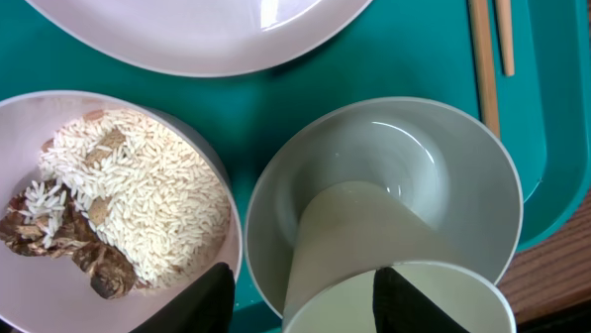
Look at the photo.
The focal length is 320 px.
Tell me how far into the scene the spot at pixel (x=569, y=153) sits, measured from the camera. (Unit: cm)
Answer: 16.6 centimeters
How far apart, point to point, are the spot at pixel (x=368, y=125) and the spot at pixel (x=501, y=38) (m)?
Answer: 0.078 meters
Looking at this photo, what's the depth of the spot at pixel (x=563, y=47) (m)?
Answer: 0.149 meters
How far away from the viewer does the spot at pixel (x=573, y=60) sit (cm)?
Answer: 14.7 centimeters
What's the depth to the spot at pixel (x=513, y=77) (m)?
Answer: 0.161 meters
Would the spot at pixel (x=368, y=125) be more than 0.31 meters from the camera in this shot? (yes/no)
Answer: No
